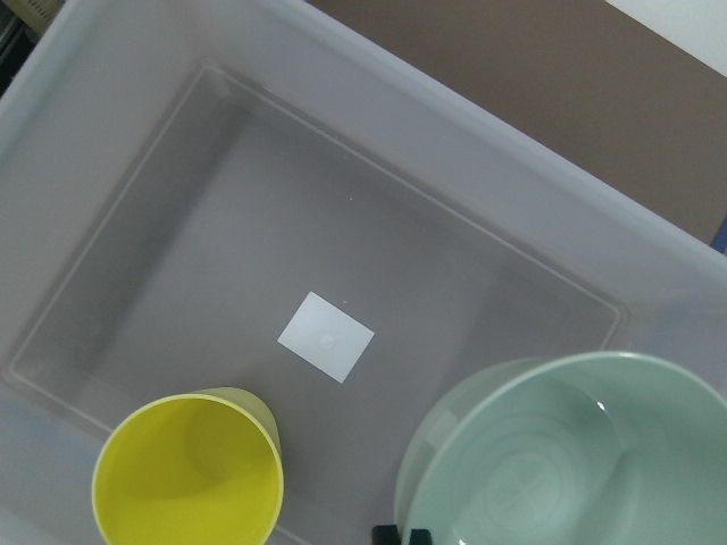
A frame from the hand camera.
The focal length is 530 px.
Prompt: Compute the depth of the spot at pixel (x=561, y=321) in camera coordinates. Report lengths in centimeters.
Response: 31 centimeters

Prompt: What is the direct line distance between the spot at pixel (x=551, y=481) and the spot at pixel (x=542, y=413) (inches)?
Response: 1 inch

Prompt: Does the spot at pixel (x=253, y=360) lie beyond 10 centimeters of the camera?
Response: Yes

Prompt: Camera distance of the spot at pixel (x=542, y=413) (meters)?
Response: 0.21 meters

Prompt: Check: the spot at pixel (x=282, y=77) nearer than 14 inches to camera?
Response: Yes

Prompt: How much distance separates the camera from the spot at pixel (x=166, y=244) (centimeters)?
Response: 30 centimeters

